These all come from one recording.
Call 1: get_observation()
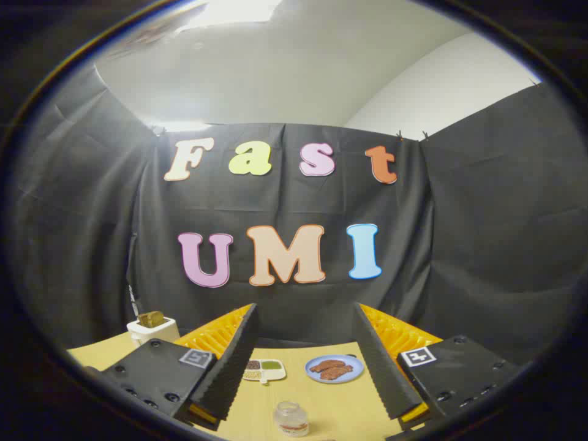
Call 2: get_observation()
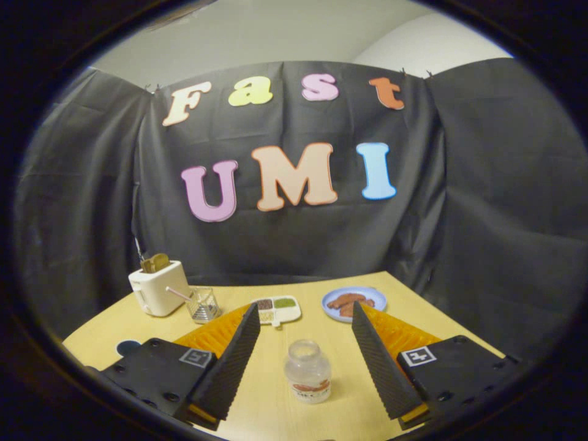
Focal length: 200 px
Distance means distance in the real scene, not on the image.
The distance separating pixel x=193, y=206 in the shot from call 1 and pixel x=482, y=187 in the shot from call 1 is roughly 1524 mm.
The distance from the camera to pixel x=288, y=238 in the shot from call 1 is 965 mm.
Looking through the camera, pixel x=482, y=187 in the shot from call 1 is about 629 mm away.
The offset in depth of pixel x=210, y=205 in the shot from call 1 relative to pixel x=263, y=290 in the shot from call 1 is 144 mm.
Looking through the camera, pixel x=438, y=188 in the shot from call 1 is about 924 mm away.
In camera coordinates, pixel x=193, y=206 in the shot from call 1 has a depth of 1045 mm.
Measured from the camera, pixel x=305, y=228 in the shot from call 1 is 973 mm away.
